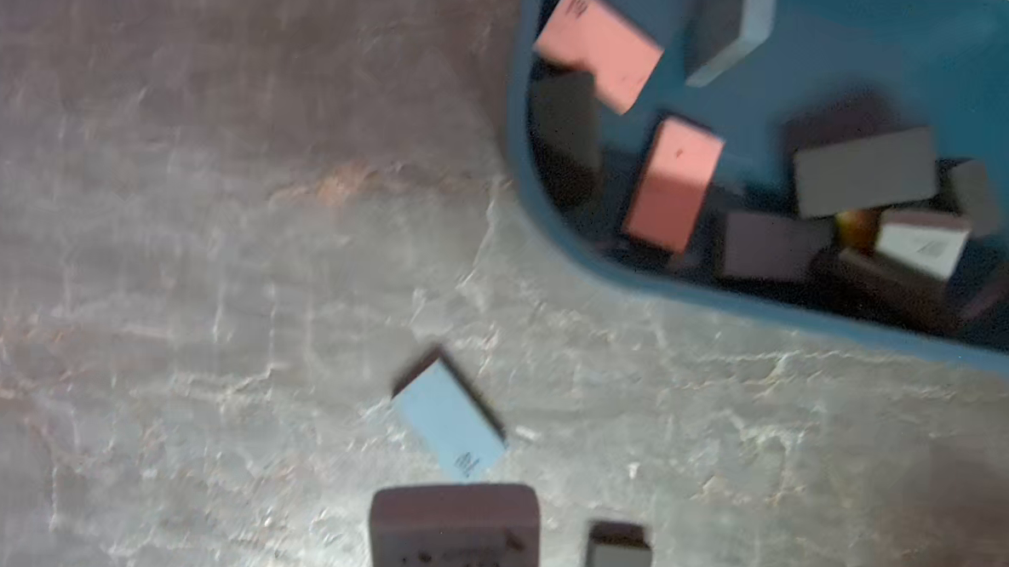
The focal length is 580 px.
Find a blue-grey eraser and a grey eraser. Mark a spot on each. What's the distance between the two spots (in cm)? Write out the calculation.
Blue-grey eraser: at (440, 409), depth ≈ 22.4 cm
Grey eraser: at (883, 168), depth ≈ 21.1 cm
Gap in the image plane ≈ 18.4 cm
Depth gap = 22.4 − 21.1 = 1.3 cm
Total distance = √(gap in the image plane² + depth gap²) = √(18.4² + 1.3²) = 18.4 cm
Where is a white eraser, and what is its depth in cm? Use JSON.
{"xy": [451, 537], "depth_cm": 8.3}
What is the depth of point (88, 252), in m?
0.222
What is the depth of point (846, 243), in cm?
22.8
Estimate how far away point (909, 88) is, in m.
0.240
